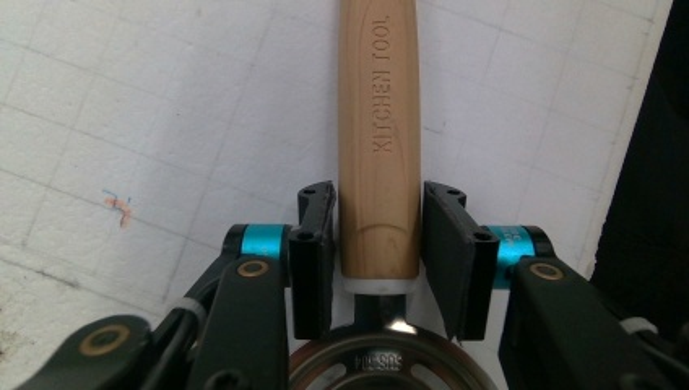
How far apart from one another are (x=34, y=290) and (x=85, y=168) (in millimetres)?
40

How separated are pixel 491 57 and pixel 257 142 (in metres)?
0.081

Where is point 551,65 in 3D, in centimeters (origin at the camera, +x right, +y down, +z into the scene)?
(6.8, -4.2, 11.5)

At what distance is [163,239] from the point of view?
11.0 centimetres

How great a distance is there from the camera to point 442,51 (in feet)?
0.377

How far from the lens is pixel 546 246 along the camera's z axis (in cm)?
7.5

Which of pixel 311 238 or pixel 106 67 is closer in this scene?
pixel 311 238

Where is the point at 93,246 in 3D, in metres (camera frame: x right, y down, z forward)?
(-0.079, 0.016, 0.109)

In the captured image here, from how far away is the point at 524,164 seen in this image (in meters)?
0.112

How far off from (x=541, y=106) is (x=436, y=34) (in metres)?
0.041

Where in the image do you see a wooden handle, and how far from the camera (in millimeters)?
(379, 138), 84 millimeters

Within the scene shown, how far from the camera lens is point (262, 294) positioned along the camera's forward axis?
61 millimetres

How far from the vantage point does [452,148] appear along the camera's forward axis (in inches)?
4.43

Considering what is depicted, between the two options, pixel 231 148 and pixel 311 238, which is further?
pixel 231 148

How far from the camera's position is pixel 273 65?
4.48 inches

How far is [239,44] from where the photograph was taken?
0.114 m

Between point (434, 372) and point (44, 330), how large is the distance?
11.6 centimetres

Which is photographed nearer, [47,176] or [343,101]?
[343,101]
